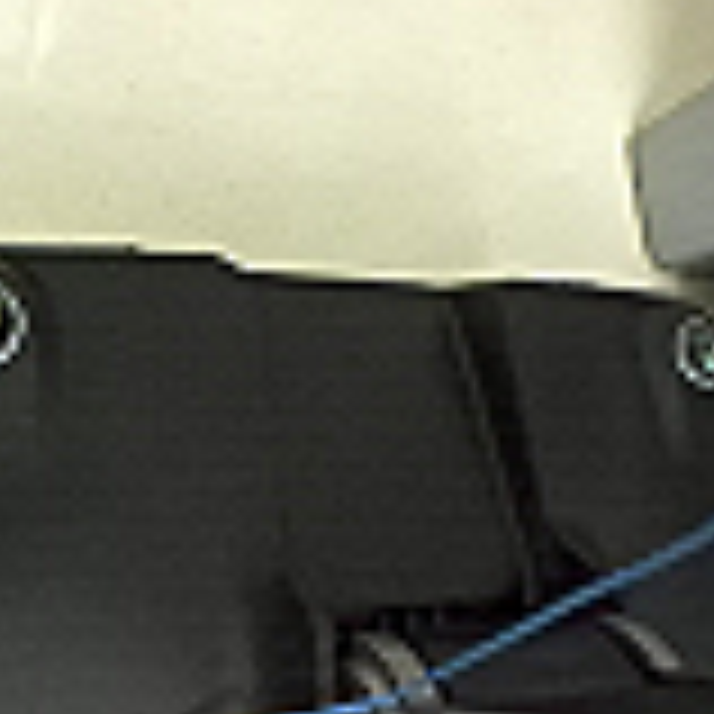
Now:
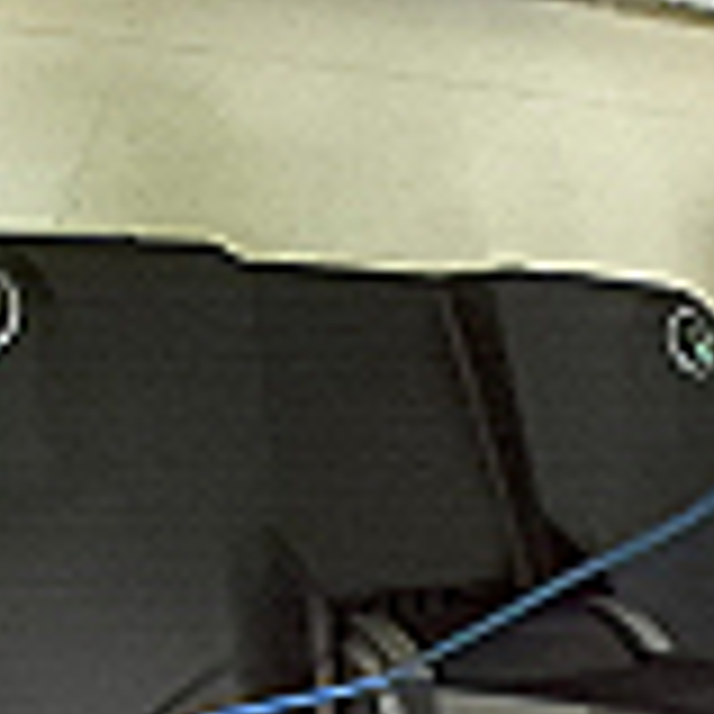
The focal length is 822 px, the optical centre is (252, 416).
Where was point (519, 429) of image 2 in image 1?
[526, 441]
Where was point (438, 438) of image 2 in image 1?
[444, 451]
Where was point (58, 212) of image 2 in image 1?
[60, 221]
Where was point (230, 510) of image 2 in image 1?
[235, 525]
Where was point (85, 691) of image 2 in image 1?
[89, 710]
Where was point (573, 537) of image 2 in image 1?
[583, 556]
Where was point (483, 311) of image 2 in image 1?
[489, 321]
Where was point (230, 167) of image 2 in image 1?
[233, 178]
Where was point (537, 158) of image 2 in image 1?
[541, 167]
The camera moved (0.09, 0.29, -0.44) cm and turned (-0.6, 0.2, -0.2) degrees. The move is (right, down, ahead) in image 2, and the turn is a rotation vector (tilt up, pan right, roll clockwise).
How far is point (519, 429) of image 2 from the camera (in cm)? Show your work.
In image 1: (526, 441)
Lens distortion: small
Corrected for the turn = (526, 441) rotated by (0.6, -0.2, 0.2) degrees = (523, 433)
Disparity in x = 523 - 519 = 4 px, too small to triangulate
Depth by eye: about 56.7 cm
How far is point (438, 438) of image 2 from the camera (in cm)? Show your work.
In image 1: (444, 451)
Lens distortion: small
Corrected for the turn = (444, 451) rotated by (0.6, -0.2, 0.2) degrees = (441, 443)
Disparity in y = 443 - 438 = 5 px, too small to triangulate
Depth by eye: about 57.6 cm
